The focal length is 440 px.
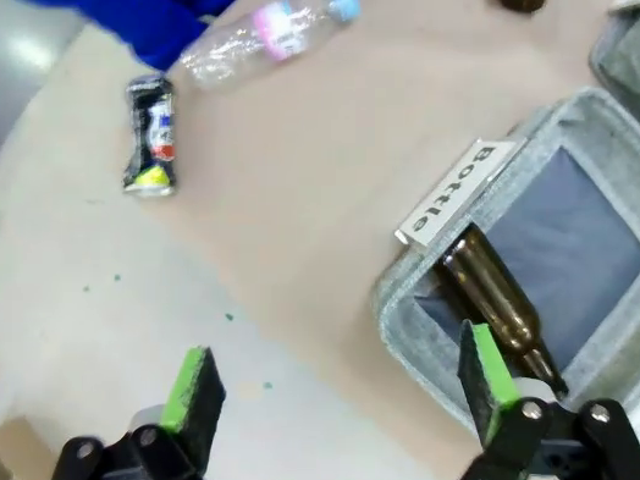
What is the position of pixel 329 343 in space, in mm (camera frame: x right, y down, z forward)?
(9, 97, 407)

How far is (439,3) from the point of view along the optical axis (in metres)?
0.395

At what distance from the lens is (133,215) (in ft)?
4.404

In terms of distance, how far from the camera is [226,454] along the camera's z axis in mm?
978

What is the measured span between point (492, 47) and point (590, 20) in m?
0.131

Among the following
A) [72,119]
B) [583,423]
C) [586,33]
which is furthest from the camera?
[72,119]

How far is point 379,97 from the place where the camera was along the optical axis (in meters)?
0.402

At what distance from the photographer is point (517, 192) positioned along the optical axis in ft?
1.249

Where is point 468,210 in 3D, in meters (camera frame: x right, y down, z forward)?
(0.109, -0.021, 0.314)

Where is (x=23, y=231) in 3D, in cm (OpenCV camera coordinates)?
(-110.6, -2.7, 139.8)

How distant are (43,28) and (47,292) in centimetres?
105.2

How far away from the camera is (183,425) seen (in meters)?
0.100

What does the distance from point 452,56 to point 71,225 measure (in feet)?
4.589

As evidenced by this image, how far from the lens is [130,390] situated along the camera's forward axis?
4.414 ft

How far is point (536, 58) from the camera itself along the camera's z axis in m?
0.383

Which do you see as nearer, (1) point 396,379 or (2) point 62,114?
(1) point 396,379

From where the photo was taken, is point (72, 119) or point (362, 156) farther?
point (72, 119)

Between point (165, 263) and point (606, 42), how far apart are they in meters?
1.273

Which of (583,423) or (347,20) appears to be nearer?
(583,423)

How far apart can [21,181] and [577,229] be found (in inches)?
67.98

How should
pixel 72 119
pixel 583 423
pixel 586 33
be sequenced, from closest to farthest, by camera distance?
pixel 583 423 → pixel 586 33 → pixel 72 119

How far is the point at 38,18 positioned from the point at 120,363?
141.3 centimetres

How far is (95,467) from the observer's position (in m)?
0.080
